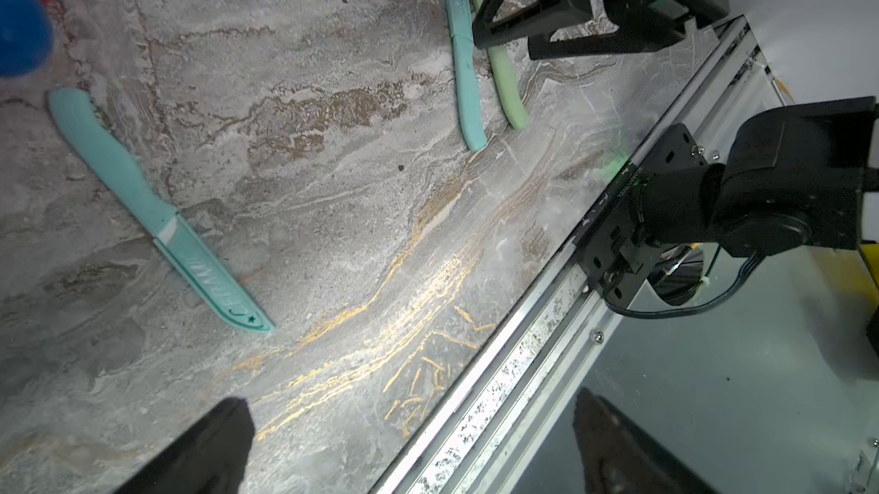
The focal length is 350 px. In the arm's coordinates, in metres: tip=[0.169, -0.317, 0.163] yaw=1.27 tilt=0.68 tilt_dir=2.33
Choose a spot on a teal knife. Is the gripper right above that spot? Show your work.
Teal knife: at (95, 144)
Spot straight below the gripper: (333, 326)
Offset right in the picture ≈ -0.132 m
Offset up in the picture ≈ 0.101 m
Picture right, in the arm's axes = (cos(yaw), sin(yaw)) = (cos(1.27), sin(1.27)) = (0.296, 0.955)
Picture up, in the arm's axes = (-sin(yaw), cos(yaw)) = (-0.955, 0.296)
Move = offset right × picture right + offset up × picture up = -0.132 × (0.296, 0.955) + 0.101 × (-0.955, 0.296) = (-0.136, -0.096) m
Target = tip + move = (0.169, -0.317) + (-0.136, -0.096) = (0.033, -0.413) m
Distance to move = √((-0.136)² + (-0.096)²) = 0.166 m
Lined up (within 0.02 m)? 0.166 ≥ 0.02, so no
